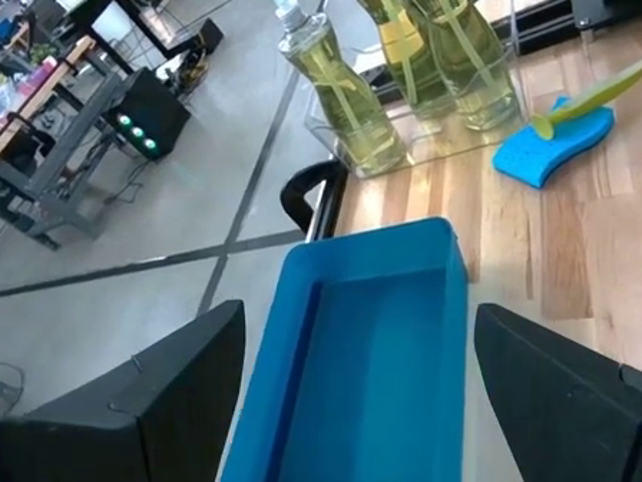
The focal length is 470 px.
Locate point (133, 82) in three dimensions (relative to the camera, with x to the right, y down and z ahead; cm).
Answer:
(-142.8, -121.0, 356.4)

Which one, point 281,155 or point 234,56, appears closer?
point 281,155

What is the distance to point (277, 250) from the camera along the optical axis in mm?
2161

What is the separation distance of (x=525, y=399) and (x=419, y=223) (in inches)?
14.17

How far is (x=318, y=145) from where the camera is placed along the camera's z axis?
2.490 m

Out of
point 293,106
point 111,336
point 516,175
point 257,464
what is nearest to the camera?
point 257,464

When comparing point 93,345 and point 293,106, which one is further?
point 293,106

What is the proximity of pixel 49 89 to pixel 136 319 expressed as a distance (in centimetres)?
185.4

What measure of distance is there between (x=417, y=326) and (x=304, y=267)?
0.486 ft

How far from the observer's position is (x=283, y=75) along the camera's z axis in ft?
11.099

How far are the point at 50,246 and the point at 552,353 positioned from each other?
435.4 cm

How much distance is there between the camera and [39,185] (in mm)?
3133

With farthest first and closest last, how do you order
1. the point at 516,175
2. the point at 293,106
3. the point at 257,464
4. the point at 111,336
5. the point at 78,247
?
the point at 78,247
the point at 293,106
the point at 111,336
the point at 516,175
the point at 257,464

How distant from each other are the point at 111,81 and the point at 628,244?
4.077 m

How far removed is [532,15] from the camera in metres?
0.616

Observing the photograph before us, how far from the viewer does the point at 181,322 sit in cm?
223.6

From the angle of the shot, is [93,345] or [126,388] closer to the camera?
[126,388]

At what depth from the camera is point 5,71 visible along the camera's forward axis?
342.6 cm

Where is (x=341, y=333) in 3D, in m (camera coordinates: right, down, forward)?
(0.023, 0.099, 0.497)

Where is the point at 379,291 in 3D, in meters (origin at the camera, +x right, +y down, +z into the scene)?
(0.063, 0.055, 0.505)

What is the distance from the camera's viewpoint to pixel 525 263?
420 mm

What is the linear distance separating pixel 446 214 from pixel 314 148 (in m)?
2.066

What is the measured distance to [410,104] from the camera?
23.52 inches
